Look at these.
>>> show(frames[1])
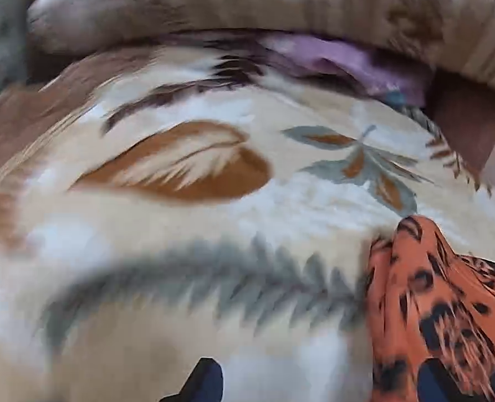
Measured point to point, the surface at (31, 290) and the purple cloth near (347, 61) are 0.358 m apart.
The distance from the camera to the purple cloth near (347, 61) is 0.344 m.
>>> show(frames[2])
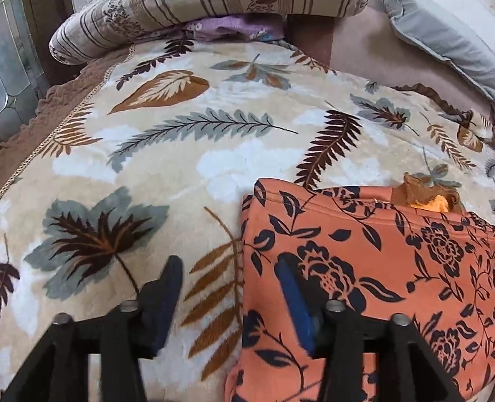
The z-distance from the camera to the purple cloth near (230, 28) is 0.382 m.
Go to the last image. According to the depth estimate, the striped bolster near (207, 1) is 0.320 m from the camera.
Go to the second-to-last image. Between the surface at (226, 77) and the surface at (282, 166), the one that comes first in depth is the surface at (282, 166).
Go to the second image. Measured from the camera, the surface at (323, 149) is 0.303 m away.
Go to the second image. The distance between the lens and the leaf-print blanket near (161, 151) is 0.268 m.
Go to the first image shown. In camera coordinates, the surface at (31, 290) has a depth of 0.188 m.
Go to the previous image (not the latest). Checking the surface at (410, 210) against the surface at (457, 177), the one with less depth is the surface at (410, 210).
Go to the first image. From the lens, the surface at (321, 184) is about 0.301 m away.
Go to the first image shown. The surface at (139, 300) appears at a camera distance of 0.196 m.
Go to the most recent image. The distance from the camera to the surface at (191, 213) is 0.222 m.
